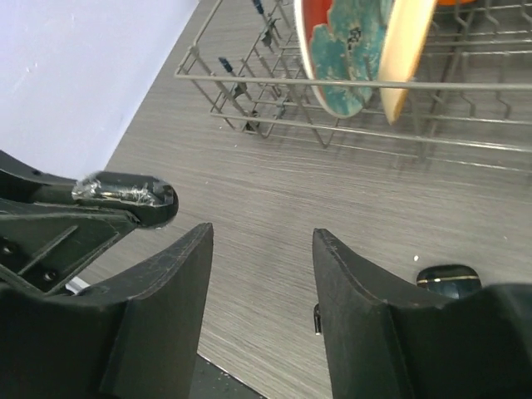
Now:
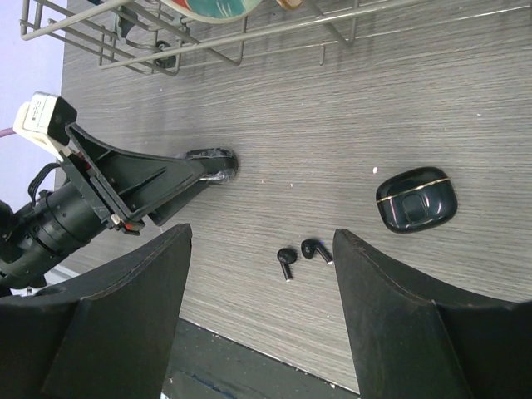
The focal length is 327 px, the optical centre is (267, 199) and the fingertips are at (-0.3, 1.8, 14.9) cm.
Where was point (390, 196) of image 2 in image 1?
[427, 280]
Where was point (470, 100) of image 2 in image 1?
[499, 225]
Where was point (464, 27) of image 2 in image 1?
[500, 174]
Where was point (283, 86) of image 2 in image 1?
[350, 174]
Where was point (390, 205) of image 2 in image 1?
[428, 287]
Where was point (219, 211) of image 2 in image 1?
[263, 258]
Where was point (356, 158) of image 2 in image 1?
[401, 245]
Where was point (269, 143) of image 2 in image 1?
[327, 214]
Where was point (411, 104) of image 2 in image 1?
[453, 216]
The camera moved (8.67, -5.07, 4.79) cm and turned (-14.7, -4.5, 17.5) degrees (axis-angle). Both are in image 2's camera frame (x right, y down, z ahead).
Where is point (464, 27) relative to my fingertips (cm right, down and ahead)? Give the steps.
Same point in image 1: (500, 174)
Lens distortion: small
Without the rotation = (500, 174) rotated by (14.7, 4.5, -17.5) degrees = (529, -4)
Shift in x = 529 - 464 = 65 px
Pixels from centre = 529 - 267 = 262 px
Depth = (focal length × move right - pixels from centre × move ahead) / shift = (327 × 8.67 - 262 × 4.79) / 65 = (2835.09 - 1254.98) / 65 = 1580.11 / 65 = 24.3 cm
Right of the camera ≈ 14.9 cm
Down from the camera ≈ -13.0 cm
Offset = (right, down, depth) - fingertips = (14.9, -13.0, 24.3) - (-0.3, 1.8, 14.9) = (15.2, -14.8, 9.4) cm
Is that point where the fingertips would close? no
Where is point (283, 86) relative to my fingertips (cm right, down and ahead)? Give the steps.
Same point in image 1: (350, 174)
Lens distortion: small
Without the rotation = (350, 174) rotated by (14.7, 4.5, -17.5) degrees = (358, 55)
Shift in x = 358 - 283 = 75 px
Pixels from centre = 358 - 267 = 91 px
Depth = (focal length × move right - pixels from centre × move ahead) / shift = (327 × 8.67 - 91 × 4.79) / 75 = (2835.09 - 435.89) / 75 = 2399.2 / 75 = 32.0 cm
Right of the camera = (x - centre x) × depth / focal length = (283 - 267) × 32.0 / 327 = 1.6 cm
Down from the camera = (y - centre y) × depth / focal length = (86 - 199) × 32.0 / 327 = -11.1 cm
Offset = (right, down, depth) - fingertips = (1.6, -11.1, 32.0) - (-0.3, 1.8, 14.9) = (1.9, -12.9, 17.1) cm
Is that point where the fingertips would close? no
